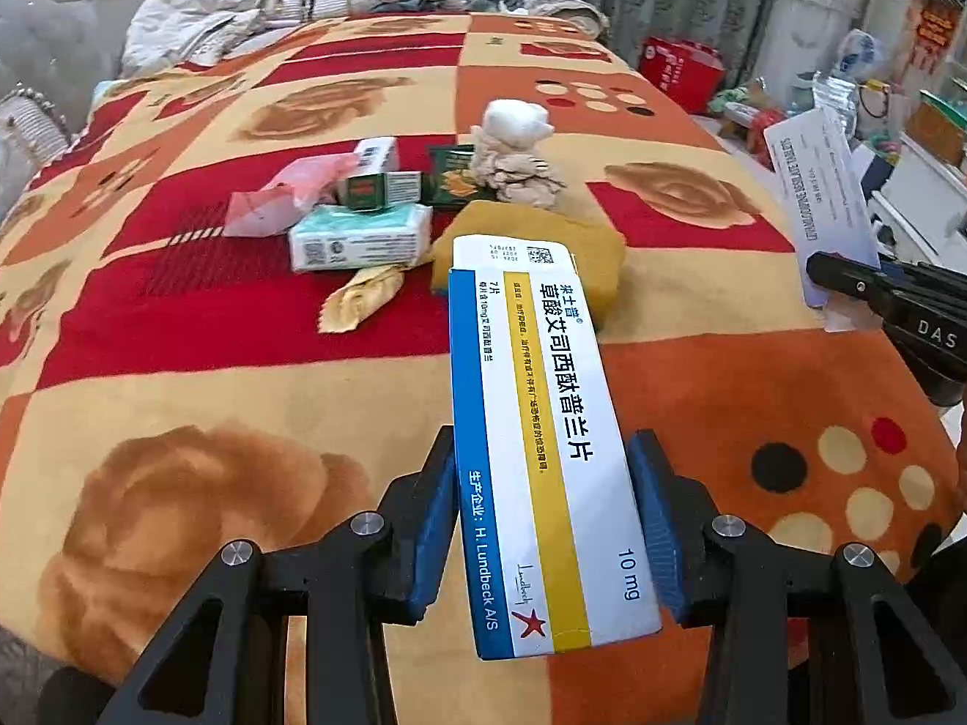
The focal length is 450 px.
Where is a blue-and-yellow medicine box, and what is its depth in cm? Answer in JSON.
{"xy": [539, 433], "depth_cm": 10.8}
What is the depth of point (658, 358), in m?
0.235
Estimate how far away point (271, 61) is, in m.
0.578
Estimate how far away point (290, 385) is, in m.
0.191
